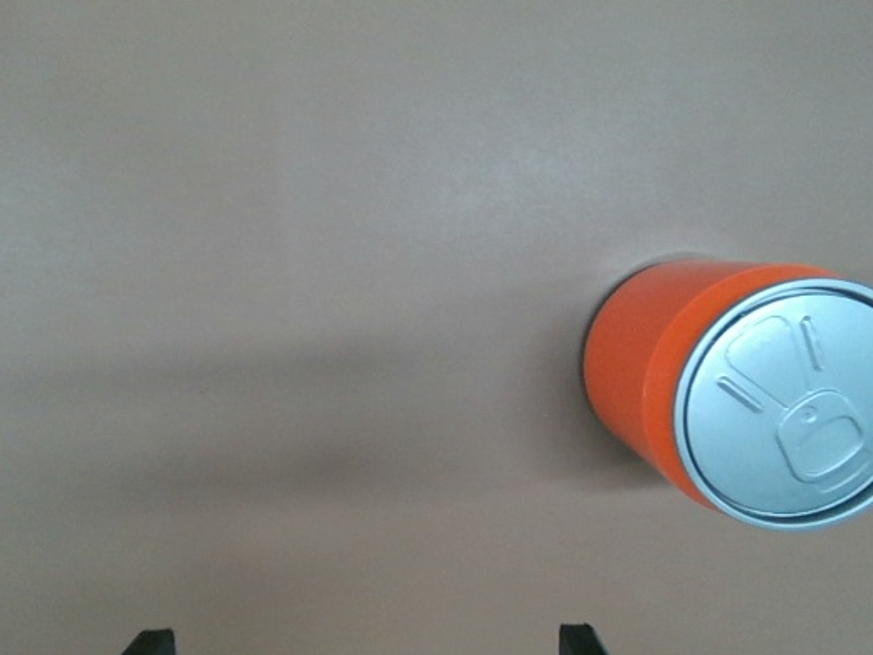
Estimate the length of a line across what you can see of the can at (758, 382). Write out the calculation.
Physical size ≈ 16.4 cm
Endpoints: (707, 504), (808, 266)
Size in pixels = √((808 - 707)² + (504 - 266)²) = 259 px
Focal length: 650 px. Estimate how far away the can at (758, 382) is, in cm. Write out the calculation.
Depth = focal length · physical size / size in pixels = 650 · 16.4 / 259 = 41.2 cm
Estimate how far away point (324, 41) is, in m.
0.556
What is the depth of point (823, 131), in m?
0.568
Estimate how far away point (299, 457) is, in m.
0.640
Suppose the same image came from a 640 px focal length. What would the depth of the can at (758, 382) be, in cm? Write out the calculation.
Depth = focal length · physical size / size in pixels = 640 · 16.4 / 259 = 40.5 cm
